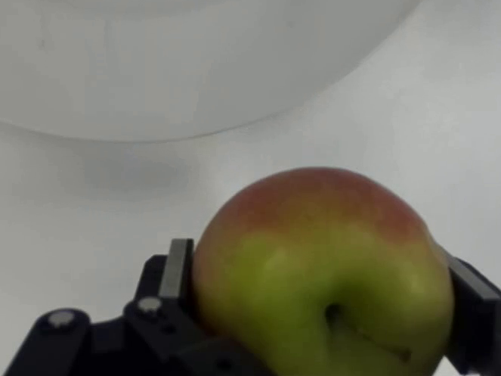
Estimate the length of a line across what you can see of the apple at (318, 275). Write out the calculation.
Real span ≈ 6.1 cm
Edge pixels: (193, 275), (449, 275)
Span in pixels = 449 - 193 = 256 px
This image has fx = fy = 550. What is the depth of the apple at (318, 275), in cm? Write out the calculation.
Distance = focal length × real span / span in pixels = 550 × 6.1 / 256 = 13.1 cm
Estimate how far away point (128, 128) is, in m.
0.203
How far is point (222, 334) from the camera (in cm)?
12.9
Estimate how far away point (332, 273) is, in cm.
12.5
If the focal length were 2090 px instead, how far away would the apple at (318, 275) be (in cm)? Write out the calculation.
Distance = focal length × real span / span in pixels = 2090 × 6.1 / 256 = 49.8 cm
